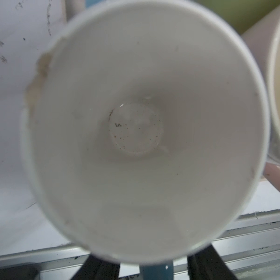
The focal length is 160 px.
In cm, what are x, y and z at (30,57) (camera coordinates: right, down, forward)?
(-9.1, -6.5, 14.1)

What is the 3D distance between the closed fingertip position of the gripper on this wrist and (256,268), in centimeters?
19.5

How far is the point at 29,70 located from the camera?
142 millimetres

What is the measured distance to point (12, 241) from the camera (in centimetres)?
15.4

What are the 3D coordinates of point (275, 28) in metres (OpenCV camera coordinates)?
(0.049, -0.037, 0.051)

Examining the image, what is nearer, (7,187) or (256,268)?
(7,187)

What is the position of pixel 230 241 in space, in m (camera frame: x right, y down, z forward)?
(0.108, 0.113, 0.179)

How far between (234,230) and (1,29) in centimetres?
29.6

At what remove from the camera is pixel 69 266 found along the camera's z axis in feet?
0.53

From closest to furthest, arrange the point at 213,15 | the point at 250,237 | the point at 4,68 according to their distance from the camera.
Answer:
the point at 213,15 < the point at 4,68 < the point at 250,237

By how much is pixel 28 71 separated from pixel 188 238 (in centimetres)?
16.6

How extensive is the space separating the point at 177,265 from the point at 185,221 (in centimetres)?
15.1

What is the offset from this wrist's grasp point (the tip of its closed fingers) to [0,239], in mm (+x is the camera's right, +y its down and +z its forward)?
(-132, 34, 57)

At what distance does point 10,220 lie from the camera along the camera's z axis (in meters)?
0.15

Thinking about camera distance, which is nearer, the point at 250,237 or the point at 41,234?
the point at 41,234

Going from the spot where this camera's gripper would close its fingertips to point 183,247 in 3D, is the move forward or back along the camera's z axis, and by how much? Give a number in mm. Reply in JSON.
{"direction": "back", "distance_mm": 40}

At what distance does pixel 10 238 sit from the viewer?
0.504ft

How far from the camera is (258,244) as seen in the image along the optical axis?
0.18 metres

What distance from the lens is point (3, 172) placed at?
148 millimetres

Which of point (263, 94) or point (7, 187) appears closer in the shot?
point (263, 94)

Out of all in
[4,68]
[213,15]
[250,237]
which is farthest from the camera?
[250,237]

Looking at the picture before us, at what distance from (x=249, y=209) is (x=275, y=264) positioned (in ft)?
0.28

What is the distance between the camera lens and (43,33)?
0.14 m

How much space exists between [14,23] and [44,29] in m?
0.02

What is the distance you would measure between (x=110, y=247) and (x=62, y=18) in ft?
0.55

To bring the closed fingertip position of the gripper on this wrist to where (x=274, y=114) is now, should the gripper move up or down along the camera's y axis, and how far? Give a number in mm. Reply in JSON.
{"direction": "up", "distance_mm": 57}

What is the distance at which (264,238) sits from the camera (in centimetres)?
18.5
